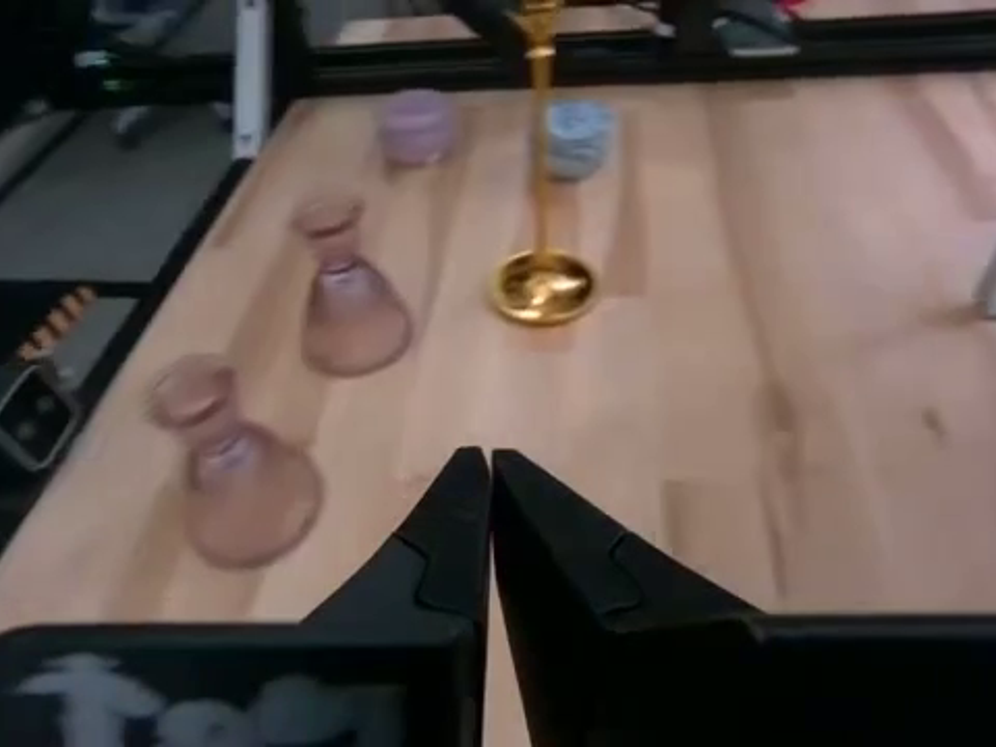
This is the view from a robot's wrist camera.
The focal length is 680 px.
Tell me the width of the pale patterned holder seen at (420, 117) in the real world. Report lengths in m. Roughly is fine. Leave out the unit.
0.06
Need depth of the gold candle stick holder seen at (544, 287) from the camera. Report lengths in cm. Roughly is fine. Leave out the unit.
41
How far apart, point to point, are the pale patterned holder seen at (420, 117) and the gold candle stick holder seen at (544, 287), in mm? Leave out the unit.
190
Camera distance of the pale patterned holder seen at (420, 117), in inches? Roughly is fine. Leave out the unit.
20
